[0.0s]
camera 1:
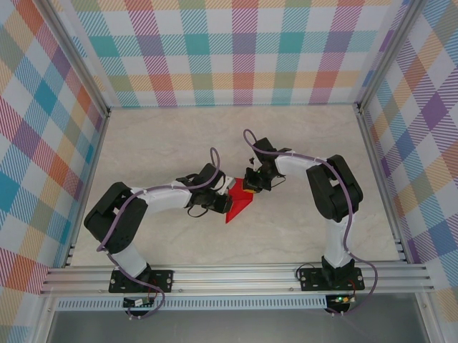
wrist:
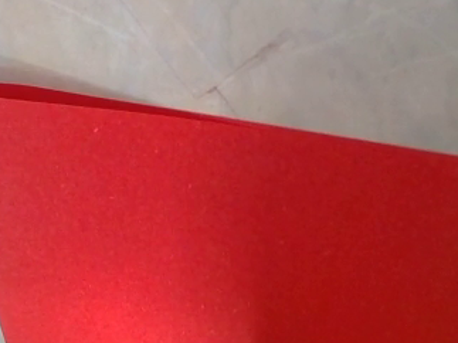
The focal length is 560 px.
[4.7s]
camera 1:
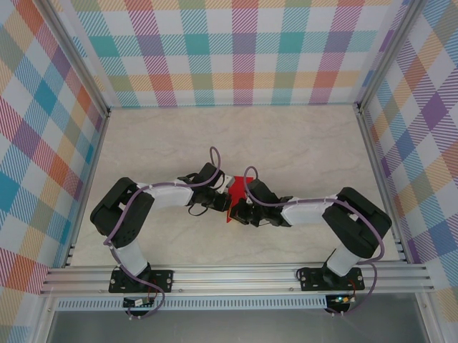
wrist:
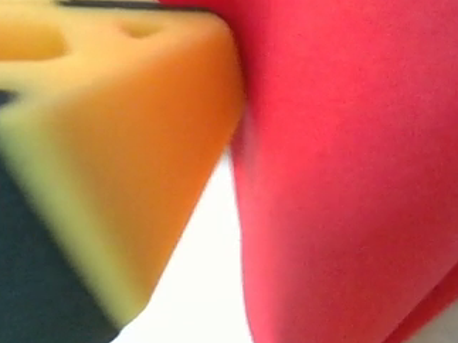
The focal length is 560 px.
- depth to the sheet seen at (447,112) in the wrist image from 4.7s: 5.6 centimetres
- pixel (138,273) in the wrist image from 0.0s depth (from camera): 9.1 centimetres
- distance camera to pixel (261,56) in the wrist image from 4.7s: 7.3 centimetres
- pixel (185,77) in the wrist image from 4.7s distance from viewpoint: 6.9 centimetres
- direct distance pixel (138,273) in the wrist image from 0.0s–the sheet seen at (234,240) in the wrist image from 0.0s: 2.2 centimetres
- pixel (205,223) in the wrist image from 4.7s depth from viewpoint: 10.6 centimetres
